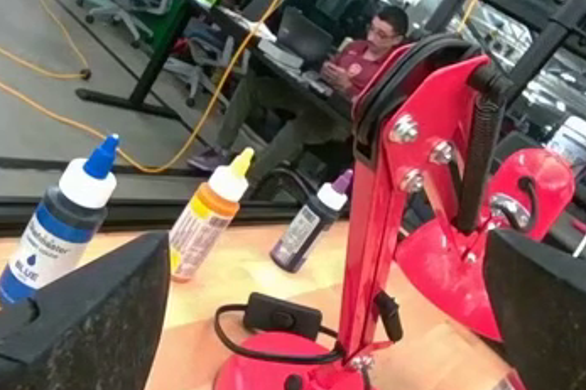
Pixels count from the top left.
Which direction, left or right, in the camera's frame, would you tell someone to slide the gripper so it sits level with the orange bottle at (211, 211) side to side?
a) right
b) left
b) left
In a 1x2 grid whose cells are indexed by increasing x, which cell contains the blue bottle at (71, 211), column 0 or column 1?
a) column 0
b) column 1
a) column 0
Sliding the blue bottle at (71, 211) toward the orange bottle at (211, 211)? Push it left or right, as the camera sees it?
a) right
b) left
a) right
